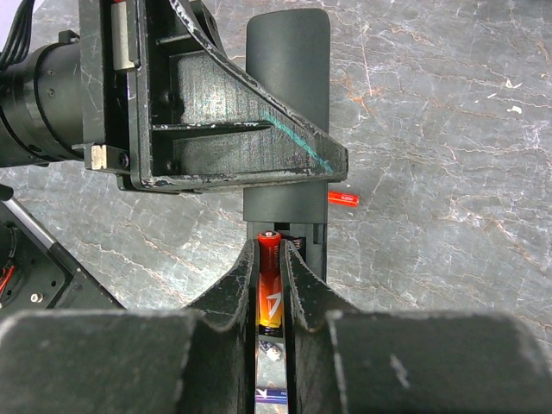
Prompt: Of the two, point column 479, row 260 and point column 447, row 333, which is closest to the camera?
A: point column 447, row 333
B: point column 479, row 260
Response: A

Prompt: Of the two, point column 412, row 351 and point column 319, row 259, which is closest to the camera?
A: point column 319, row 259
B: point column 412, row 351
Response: B

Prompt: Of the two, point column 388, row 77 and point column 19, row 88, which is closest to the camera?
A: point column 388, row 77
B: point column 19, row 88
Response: B

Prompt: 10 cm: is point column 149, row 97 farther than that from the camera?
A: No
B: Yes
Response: B

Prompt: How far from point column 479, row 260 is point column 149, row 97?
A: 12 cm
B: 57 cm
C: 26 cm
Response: C

